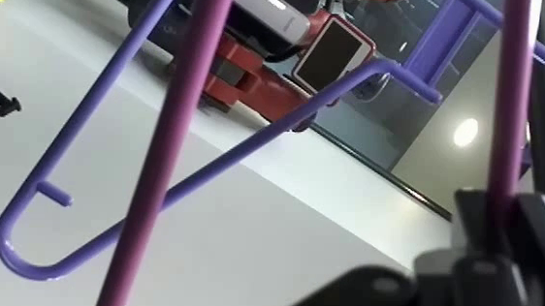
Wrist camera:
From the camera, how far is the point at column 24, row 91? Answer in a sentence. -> In this image, the depth of the point at column 24, row 91 is roughly 2.23 m.
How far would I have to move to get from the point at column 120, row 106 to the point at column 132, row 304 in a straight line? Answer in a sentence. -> The Euclidean distance from the point at column 120, row 106 to the point at column 132, row 304 measures 0.66 m.
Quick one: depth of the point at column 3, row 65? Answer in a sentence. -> The depth of the point at column 3, row 65 is 2.21 m.
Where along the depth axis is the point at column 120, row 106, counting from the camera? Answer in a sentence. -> From the lens, the point at column 120, row 106 is about 2.23 m away.
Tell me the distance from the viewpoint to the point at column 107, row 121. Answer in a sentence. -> Measured from the camera, the point at column 107, row 121 is 2.25 m away.
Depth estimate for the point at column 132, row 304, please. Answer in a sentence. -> The range from the camera to the point at column 132, row 304 is 2.41 m.
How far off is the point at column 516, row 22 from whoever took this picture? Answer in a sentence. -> The estimated depth of the point at column 516, row 22 from the camera is 0.13 m.
